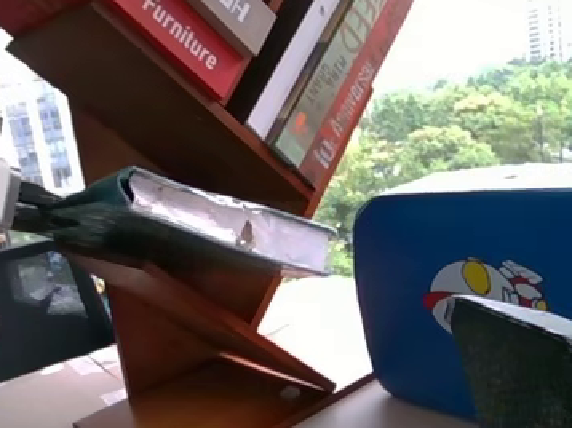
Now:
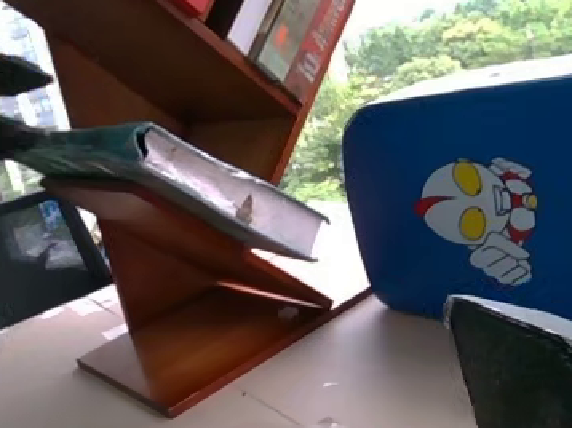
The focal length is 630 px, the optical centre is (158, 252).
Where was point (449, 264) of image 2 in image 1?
[455, 362]
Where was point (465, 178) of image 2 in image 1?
[475, 277]
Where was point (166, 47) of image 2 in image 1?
[186, 125]
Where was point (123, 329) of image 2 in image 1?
[122, 395]
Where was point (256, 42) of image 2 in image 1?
[274, 127]
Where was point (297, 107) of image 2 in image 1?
[311, 192]
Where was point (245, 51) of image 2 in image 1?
[262, 136]
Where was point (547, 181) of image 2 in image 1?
[557, 287]
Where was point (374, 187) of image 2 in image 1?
[383, 277]
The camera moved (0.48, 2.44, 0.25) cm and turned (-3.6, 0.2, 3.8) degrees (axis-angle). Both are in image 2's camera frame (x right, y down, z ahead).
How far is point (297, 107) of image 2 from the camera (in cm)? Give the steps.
In image 1: (311, 192)
Lens distortion: small
Without the rotation = (311, 192) rotated by (3.6, -0.2, -3.8) degrees = (304, 142)
Shift in y = 142 - 107 = 35 px
Pixels from centre = 142 - 252 = -110 px
Depth = (focal length * move down - pixels from centre * move ahead) / shift = (630 * 2.44 - (-110) * 0.25) / 35 = (1537.2 - (-27.5)) / 35 = 1564.7 / 35 = 44.7 cm
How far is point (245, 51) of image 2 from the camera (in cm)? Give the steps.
In image 1: (262, 136)
Lens distortion: small
Without the rotation = (262, 136) rotated by (3.6, -0.2, -3.8) degrees = (252, 88)
Shift in y = 88 - 51 = 37 px
Pixels from centre = 88 - 252 = -164 px
Depth = (focal length * move down - pixels from centre * move ahead) / shift = (630 * 2.44 - (-164) * 0.25) / 37 = (1537.2 - (-41)) / 37 = 1578.2 / 37 = 42.7 cm
